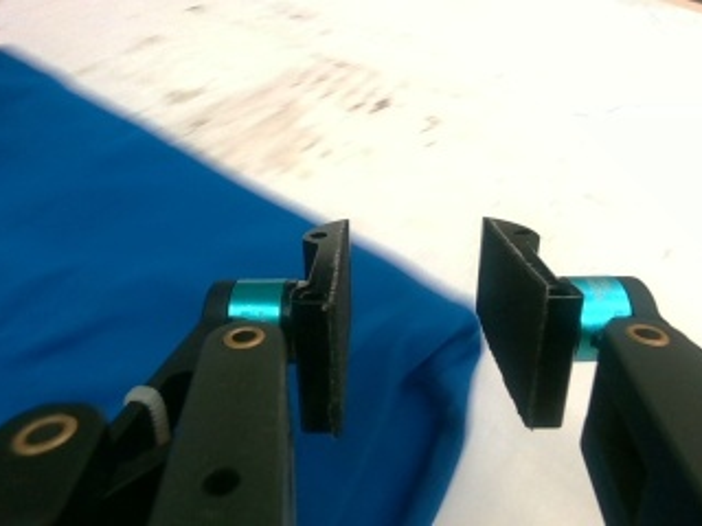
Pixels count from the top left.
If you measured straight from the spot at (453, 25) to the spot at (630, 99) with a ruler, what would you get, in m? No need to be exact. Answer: 0.13 m
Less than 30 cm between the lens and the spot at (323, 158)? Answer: yes
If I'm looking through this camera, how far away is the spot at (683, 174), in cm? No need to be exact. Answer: 24 cm
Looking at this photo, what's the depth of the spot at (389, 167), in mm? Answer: 244 mm
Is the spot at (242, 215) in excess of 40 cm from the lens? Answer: no
